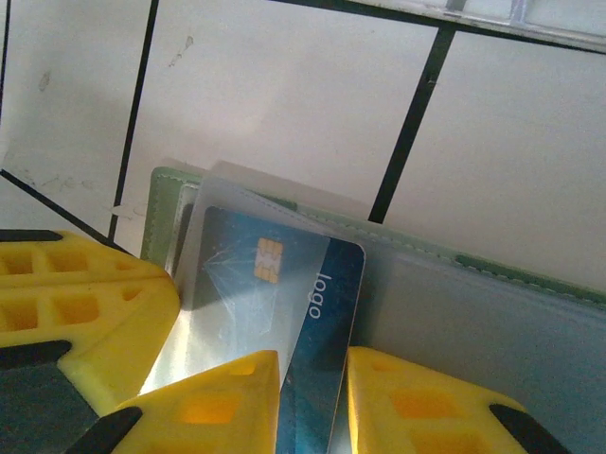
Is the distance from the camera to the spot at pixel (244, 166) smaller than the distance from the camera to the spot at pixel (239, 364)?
no

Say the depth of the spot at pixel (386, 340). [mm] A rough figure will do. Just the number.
96

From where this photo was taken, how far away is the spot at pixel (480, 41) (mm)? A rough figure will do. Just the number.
80

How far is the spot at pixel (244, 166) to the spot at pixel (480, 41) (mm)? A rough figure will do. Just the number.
69

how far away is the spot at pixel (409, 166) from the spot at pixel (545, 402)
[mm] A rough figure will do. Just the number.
59

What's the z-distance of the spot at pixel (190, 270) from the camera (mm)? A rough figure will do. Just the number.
119

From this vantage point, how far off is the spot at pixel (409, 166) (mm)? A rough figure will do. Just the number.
90

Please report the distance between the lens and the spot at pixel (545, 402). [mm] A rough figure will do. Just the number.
79

